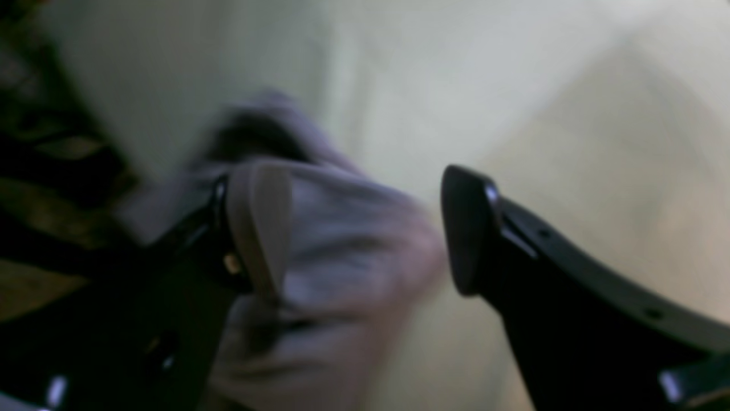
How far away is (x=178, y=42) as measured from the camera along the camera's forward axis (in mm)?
308

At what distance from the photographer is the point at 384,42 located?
0.297 metres

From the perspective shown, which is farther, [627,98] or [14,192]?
[14,192]

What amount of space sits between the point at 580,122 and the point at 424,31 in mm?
163

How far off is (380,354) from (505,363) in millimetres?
93

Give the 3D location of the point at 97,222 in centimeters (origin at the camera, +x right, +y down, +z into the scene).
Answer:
(-90.7, 5.5, 104.8)

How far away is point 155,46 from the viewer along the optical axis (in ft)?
1.010

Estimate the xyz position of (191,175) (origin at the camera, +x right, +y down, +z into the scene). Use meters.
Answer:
(-0.153, -0.027, 0.274)

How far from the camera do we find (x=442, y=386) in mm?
229

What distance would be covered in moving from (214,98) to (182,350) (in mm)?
279

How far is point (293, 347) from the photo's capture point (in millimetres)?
217

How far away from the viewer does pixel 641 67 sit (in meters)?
0.281

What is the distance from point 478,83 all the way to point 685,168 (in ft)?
0.610

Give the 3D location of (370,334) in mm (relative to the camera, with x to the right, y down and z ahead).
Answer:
(3, 96, 233)

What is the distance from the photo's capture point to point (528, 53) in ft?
0.948

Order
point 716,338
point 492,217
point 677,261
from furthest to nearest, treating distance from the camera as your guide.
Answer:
1. point 677,261
2. point 492,217
3. point 716,338

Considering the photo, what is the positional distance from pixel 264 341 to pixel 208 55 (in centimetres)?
26.8

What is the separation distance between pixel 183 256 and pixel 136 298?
1.3 centimetres

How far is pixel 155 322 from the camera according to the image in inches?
2.38

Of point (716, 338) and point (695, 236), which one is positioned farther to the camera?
point (695, 236)

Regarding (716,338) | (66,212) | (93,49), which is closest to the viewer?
(716,338)

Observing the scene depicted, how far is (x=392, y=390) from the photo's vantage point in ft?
0.755

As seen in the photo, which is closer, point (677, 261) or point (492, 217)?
point (492, 217)
